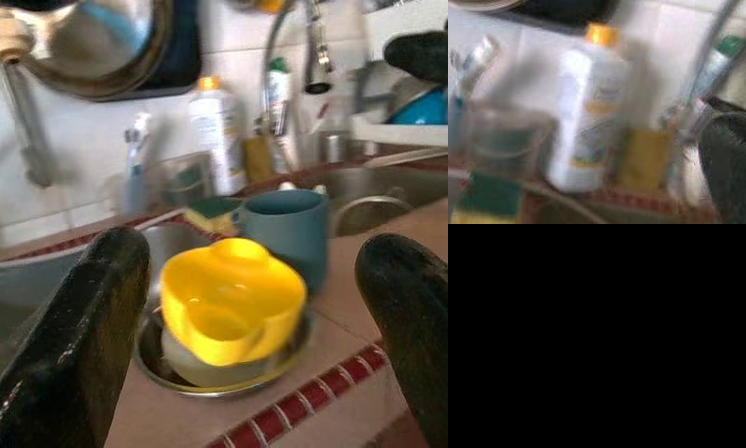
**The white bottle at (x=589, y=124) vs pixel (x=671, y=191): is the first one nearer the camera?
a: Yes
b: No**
a

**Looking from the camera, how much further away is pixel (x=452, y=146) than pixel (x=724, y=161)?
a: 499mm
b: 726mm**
a

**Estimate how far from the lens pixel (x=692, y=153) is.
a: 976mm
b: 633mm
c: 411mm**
b

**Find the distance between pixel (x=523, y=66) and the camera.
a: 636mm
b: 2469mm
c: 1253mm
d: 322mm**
a

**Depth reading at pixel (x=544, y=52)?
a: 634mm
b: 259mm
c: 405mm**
a

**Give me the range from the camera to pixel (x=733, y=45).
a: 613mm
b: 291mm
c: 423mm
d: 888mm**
a

